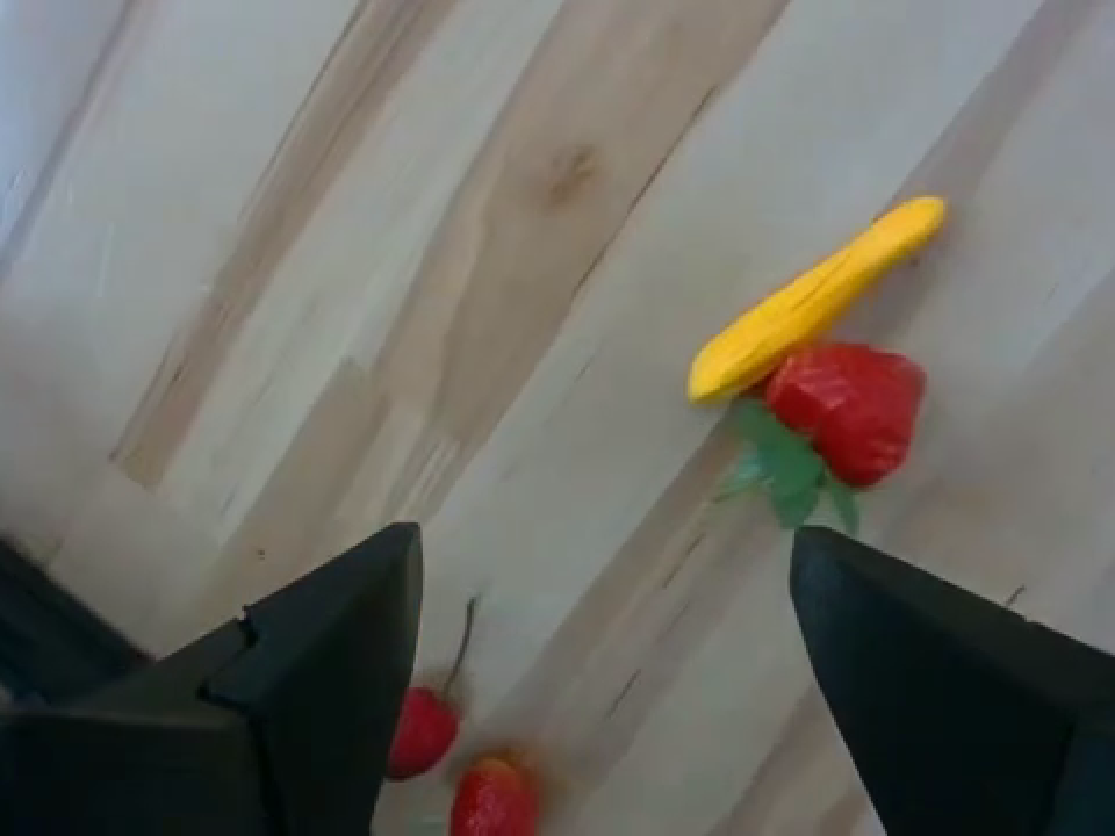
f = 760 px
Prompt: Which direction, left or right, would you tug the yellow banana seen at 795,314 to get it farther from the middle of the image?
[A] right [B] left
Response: A

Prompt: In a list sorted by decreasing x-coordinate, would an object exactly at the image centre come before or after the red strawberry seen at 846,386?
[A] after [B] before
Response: A

